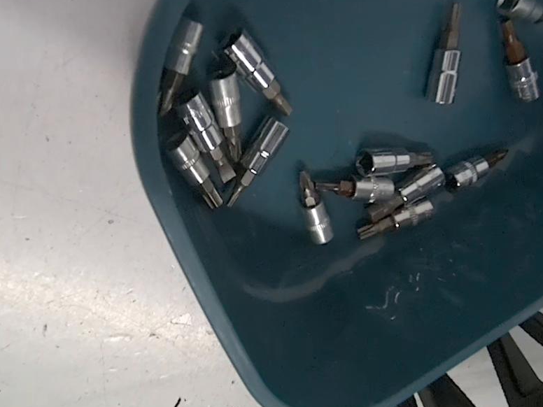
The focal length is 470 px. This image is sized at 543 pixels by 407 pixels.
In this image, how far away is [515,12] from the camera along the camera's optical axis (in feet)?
0.737

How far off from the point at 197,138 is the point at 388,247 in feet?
0.374

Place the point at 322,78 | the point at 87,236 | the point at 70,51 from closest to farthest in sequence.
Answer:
the point at 70,51 < the point at 87,236 < the point at 322,78

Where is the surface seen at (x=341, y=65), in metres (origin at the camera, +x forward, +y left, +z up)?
(0.201, -0.027, 0.053)

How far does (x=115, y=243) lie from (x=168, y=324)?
0.160 ft

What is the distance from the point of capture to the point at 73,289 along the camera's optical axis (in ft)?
0.599

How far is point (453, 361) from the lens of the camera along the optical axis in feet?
0.645

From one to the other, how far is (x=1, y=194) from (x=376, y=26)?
15.9 centimetres

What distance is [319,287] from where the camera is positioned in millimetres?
231

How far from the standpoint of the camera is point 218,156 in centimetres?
18.1

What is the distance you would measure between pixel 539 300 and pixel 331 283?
8.0 centimetres

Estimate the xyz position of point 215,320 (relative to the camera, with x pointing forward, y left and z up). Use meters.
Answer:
(0.139, 0.017, -0.032)

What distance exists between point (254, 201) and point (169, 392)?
10.0 cm

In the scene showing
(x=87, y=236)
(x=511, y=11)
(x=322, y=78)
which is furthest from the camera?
(x=511, y=11)

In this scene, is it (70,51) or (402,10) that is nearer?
(70,51)

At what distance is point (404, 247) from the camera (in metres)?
0.240

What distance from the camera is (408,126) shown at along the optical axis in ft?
0.753

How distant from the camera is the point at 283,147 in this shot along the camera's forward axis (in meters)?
0.203

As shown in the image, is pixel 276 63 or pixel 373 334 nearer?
pixel 276 63

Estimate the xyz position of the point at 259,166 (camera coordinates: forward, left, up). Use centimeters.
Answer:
(19.4, 0.6, 1.4)

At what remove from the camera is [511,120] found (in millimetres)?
257

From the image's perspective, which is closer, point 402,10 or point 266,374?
point 266,374

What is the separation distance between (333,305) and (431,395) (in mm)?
62
